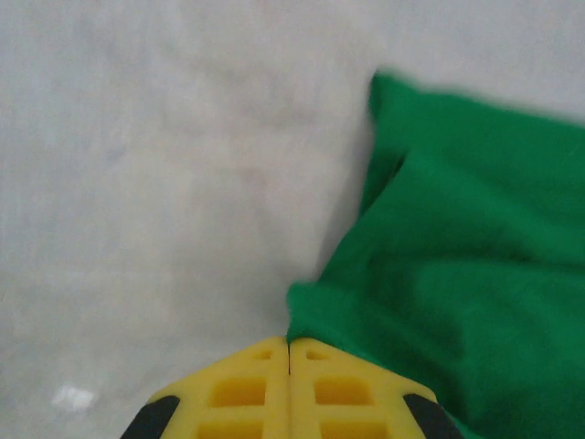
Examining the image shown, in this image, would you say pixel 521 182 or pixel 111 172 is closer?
pixel 111 172

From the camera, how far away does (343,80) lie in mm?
158

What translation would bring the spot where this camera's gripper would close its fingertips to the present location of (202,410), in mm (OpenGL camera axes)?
(-15, 4, 34)

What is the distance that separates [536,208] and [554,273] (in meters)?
0.031

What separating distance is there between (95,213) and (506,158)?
185 millimetres

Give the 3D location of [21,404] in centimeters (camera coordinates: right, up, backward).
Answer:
(-11.0, -7.6, -14.8)

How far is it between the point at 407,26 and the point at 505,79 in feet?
0.179

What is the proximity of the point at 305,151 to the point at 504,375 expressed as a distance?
0.140 m

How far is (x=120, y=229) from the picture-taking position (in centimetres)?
14.9

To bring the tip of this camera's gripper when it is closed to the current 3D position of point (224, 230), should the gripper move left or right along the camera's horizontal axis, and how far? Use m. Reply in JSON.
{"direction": "left", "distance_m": 0.028}

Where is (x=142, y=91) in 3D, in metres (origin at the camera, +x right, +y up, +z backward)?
(-0.059, 0.053, -0.146)

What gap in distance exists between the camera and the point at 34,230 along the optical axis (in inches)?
5.65

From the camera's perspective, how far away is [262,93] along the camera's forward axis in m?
0.153

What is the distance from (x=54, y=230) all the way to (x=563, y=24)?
0.823 ft

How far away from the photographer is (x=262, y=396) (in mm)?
71

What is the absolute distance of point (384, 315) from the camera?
159 mm

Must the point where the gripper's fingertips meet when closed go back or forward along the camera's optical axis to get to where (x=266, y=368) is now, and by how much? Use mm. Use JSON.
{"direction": "back", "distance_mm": 20}

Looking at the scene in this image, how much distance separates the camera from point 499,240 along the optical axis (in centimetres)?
16.2

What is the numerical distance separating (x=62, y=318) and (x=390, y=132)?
0.160 meters

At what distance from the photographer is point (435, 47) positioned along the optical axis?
164mm

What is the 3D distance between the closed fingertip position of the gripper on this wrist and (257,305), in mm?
69

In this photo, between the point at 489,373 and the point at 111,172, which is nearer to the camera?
the point at 111,172

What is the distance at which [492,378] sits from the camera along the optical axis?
0.167 meters

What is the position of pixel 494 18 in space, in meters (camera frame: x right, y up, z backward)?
(0.097, 0.095, -0.167)
